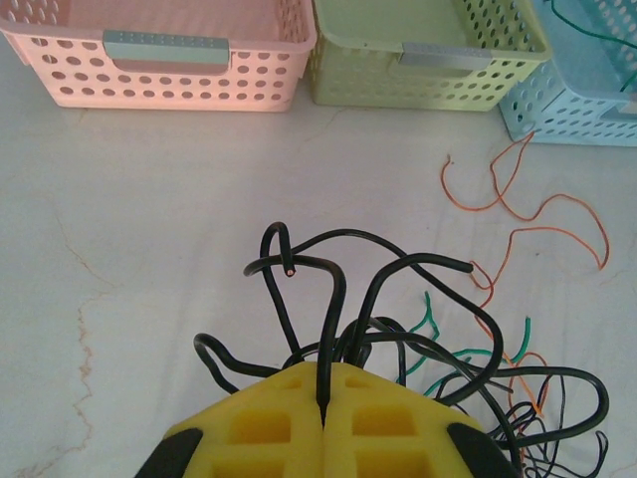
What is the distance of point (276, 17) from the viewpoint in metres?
0.398

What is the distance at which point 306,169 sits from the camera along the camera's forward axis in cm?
34.0

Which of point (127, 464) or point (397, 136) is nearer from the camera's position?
point (127, 464)

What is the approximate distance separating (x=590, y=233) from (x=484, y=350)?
0.178 metres

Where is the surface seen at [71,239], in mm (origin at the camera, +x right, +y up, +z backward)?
(-177, -1, -277)

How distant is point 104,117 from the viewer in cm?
32.0

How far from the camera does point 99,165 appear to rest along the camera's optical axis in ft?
0.994

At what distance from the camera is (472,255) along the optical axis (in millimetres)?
339

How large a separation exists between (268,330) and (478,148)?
0.273m

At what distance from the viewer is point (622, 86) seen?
0.475 meters

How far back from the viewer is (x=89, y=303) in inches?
10.33

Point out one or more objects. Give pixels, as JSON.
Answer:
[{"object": "loose orange strand", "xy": [539, 212]}]

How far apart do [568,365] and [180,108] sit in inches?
15.22

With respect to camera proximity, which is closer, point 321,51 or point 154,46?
point 154,46

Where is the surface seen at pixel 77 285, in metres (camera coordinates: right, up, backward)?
(-0.165, -0.032, -0.265)

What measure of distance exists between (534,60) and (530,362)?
252mm

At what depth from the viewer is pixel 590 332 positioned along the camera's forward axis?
1.091ft

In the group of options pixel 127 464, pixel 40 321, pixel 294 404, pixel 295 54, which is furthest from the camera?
pixel 295 54
